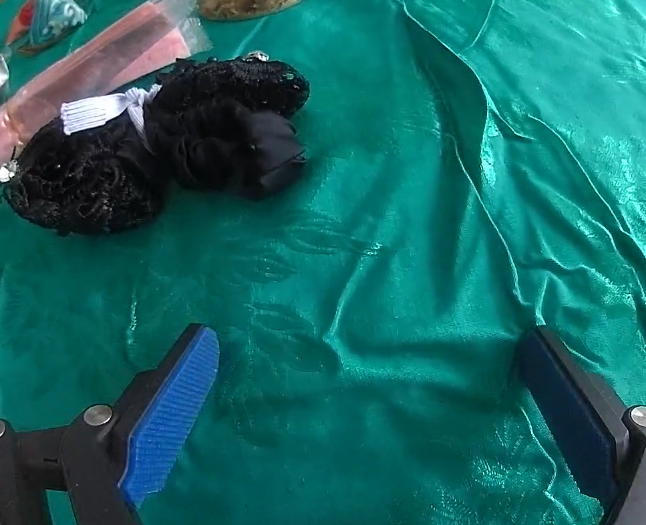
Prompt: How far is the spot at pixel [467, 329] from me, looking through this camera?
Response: The depth is 11 cm.

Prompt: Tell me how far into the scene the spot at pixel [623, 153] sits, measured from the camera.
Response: 14 cm from the camera.

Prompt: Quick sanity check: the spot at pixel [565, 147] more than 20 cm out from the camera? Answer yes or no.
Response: no

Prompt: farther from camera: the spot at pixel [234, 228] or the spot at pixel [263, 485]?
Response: That would be the spot at pixel [234, 228].

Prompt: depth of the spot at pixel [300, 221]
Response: The depth is 14 cm.

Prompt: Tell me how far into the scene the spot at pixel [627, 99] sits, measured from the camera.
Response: The spot at pixel [627, 99] sits about 15 cm away.

